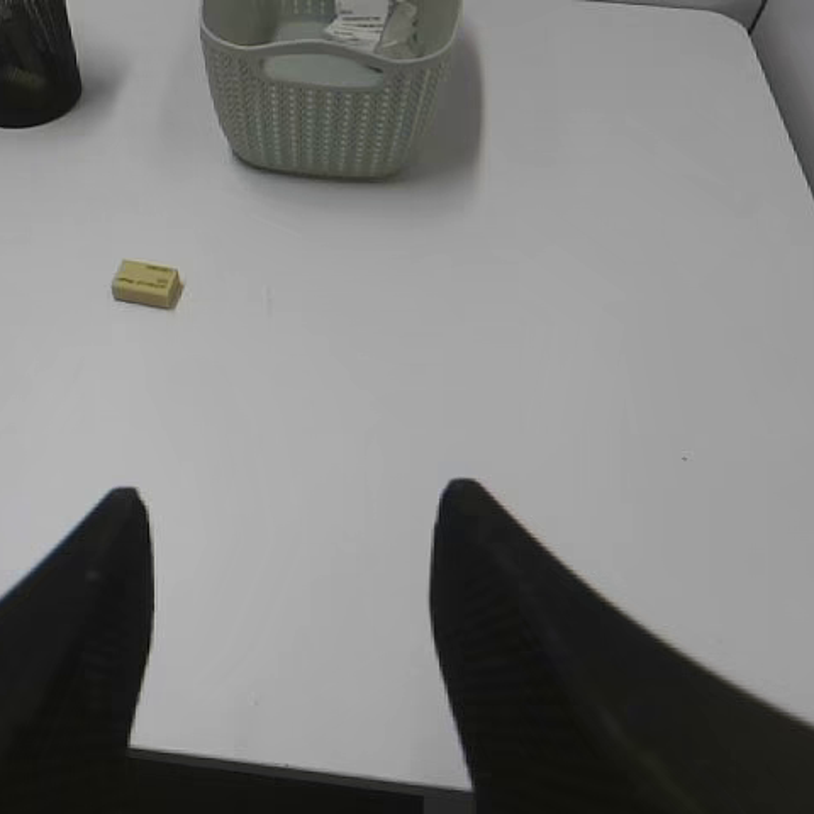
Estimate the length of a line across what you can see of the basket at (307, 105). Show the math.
Actual span ≈ 12.9 cm
Edges: (211, 89), (438, 89)
Apparent span = 438 − 211 = 227 px
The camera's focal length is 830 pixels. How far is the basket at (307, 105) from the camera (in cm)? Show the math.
Distance from the camera = focal length × actual span ÷ apparent span = 830 × 12.9 ÷ 227 = 47.2 cm
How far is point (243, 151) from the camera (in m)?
0.507
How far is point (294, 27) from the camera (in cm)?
61.1
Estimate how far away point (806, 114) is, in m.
0.552
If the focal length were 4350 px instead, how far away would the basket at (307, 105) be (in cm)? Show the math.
Distance from the camera = focal length × actual span ÷ apparent span = 4350 × 12.9 ÷ 227 = 247.2 cm
